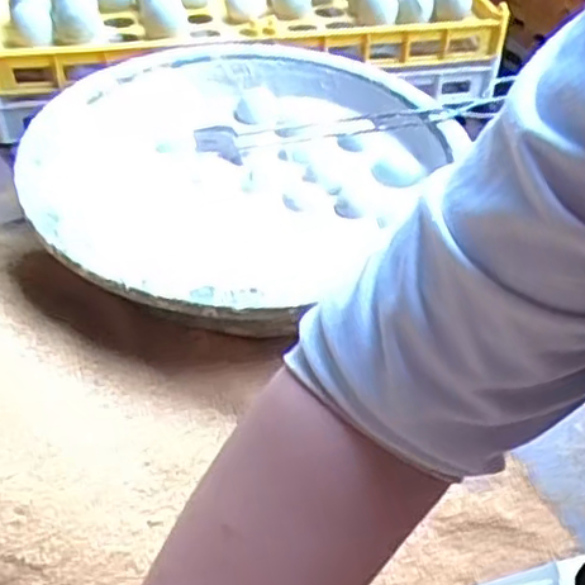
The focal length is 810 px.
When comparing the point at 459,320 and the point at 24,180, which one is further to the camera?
the point at 24,180

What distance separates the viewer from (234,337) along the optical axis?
65.4 centimetres

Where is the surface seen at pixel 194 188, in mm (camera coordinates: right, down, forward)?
(-92, -99, 764)

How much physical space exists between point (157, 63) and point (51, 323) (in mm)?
323

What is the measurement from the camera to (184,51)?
85.0 centimetres

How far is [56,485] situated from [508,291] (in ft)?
1.110

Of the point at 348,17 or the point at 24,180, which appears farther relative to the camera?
the point at 348,17

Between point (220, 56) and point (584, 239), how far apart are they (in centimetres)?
69.3

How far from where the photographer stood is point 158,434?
22.01 inches

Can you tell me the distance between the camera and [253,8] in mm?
1029

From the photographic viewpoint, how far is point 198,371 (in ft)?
2.081

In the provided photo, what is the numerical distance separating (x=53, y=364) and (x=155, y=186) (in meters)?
0.220

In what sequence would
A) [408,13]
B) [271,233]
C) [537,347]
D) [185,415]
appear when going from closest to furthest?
[537,347] → [185,415] → [271,233] → [408,13]

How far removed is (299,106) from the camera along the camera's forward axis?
0.827 metres

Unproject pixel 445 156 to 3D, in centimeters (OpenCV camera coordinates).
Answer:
(14.4, -12.9, 75.4)

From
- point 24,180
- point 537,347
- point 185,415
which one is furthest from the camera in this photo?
point 24,180

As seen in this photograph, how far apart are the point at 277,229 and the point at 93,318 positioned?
0.594ft

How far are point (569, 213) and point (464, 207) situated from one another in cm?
4.0

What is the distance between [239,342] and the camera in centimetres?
65.4

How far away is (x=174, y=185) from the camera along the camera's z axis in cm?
76.3

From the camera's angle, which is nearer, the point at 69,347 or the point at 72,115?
the point at 69,347

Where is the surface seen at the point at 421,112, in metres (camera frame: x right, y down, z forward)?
(0.125, -0.176, 0.780)

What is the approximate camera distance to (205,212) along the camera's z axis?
0.741 meters
